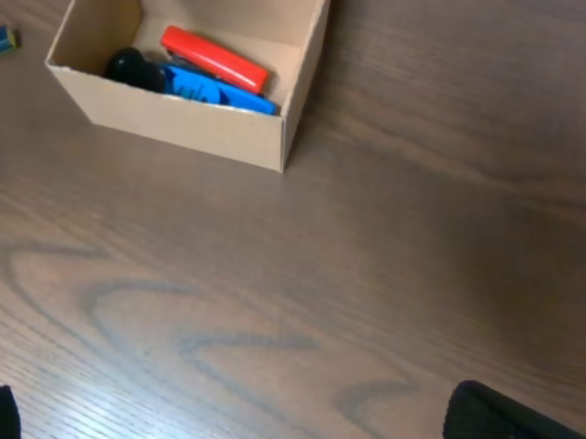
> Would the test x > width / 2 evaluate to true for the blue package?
no
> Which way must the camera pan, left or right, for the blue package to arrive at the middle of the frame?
left
